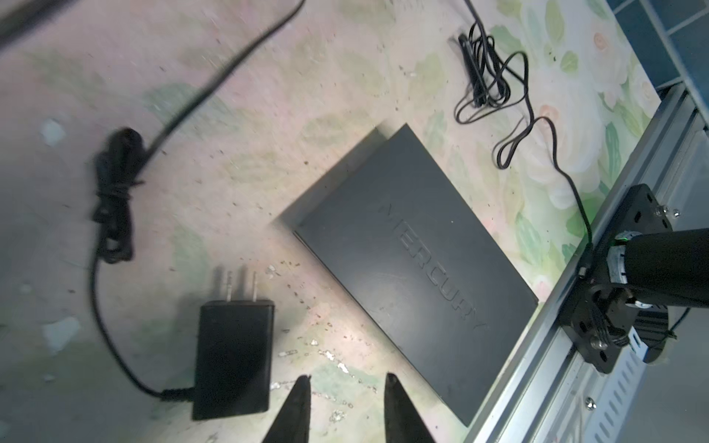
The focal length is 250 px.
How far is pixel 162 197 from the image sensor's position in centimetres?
14.1

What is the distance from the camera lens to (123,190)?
0.13 m

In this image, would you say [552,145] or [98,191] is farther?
[552,145]

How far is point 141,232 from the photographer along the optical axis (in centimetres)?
13.6

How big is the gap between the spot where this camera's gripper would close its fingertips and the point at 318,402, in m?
0.08

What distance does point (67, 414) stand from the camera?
11.9 cm

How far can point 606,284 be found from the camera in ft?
0.75

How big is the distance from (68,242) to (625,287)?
1.322 ft

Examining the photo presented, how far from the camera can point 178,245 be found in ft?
0.46

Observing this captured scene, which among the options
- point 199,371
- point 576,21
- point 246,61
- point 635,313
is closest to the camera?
point 199,371

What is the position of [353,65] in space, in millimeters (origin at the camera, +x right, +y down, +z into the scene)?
(6, -124, 189)

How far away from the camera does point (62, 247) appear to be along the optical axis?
12.5 centimetres

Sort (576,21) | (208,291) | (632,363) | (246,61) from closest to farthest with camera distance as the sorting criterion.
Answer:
(208,291), (246,61), (632,363), (576,21)

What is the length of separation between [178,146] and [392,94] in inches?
6.13

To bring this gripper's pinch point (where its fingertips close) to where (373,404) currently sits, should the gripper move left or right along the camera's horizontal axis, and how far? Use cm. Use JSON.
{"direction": "right", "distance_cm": 2.0}

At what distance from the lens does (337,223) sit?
14.5 centimetres

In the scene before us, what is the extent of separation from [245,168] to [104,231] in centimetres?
7.7

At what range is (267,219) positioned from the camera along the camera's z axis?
158mm

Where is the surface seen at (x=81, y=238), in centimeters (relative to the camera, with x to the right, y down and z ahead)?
(-13.6, -0.1, 12.8)

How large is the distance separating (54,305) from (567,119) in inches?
17.34

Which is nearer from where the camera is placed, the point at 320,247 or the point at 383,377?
the point at 320,247

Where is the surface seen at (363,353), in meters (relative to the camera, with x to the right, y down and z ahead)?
(0.012, 0.072, 0.170)

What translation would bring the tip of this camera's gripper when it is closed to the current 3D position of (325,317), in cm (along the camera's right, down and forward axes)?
(-1.2, -0.3, 7.0)

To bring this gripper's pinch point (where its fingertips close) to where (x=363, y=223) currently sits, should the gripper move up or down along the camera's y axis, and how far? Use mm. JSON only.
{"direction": "up", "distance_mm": 59}

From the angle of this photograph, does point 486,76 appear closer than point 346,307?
No

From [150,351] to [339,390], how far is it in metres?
0.11

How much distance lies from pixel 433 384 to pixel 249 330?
121 mm
